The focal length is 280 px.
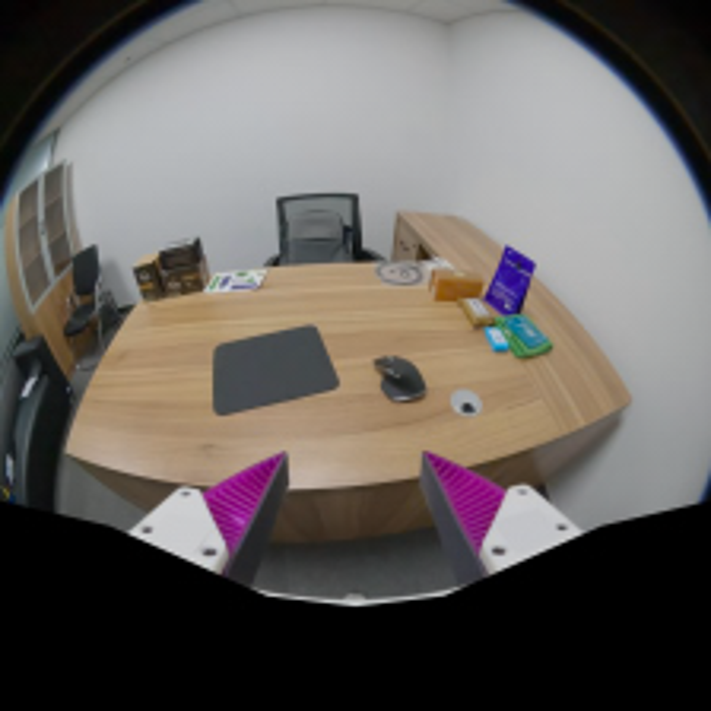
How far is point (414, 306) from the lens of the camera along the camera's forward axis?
0.76 meters

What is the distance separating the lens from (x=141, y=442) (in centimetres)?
40.2

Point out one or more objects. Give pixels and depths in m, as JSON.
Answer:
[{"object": "big wooden desk", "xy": [223, 430], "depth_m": 0.453}, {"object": "mousepad", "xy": [274, 369], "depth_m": 0.566}, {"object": "black office chair", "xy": [315, 226], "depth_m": 1.205}]

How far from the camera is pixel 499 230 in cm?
125.6

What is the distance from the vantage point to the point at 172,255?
688 mm

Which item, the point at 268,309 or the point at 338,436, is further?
the point at 268,309

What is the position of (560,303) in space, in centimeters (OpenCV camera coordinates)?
(81.3, -20.4, 86.9)

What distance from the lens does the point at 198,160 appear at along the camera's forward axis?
1.31 metres

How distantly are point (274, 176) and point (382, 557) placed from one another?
2.22 m

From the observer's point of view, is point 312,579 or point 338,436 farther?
point 312,579

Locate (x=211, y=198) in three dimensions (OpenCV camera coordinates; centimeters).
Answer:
(-103.4, -111.4, 154.8)

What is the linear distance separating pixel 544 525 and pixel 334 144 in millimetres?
2009

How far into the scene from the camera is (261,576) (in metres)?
0.78

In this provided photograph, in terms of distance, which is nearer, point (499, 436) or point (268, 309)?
point (499, 436)

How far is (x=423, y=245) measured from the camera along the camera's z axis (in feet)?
3.93

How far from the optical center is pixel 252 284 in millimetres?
823

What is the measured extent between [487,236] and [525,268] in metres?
0.86

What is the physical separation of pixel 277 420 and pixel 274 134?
1817 millimetres
